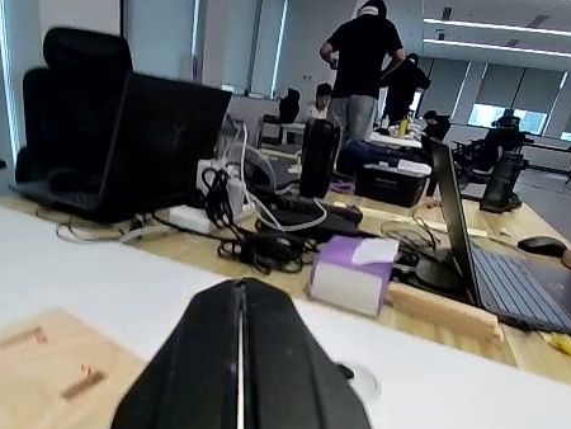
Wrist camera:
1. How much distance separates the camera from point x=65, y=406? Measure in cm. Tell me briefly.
23.8 cm.
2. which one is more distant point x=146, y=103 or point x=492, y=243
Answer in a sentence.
Point x=492, y=243 lies farther out.
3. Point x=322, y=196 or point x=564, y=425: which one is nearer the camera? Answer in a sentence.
Point x=564, y=425 sits closer.
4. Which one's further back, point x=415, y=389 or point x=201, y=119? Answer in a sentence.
The more distant is point x=201, y=119.
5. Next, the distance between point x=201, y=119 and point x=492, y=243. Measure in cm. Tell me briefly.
About 74.2 cm, straight-line.
